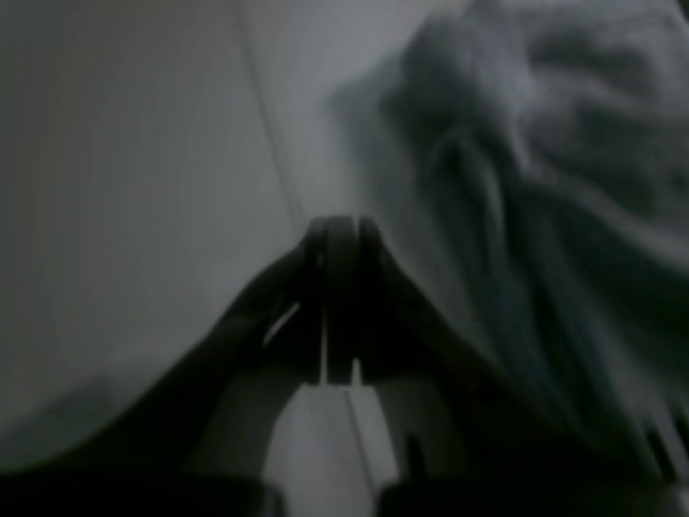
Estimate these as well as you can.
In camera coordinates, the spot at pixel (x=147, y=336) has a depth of 16.1 centimeters.
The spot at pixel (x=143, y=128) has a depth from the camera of 17.4 centimeters.
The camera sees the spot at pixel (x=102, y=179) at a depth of 16.7 centimeters.
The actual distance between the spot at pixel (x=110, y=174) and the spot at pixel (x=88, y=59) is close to 5.6 centimeters.
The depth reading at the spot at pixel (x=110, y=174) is 16.8 centimeters.
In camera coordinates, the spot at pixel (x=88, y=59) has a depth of 17.5 centimeters.
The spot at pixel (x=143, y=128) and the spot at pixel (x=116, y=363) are 10.2 centimeters apart.
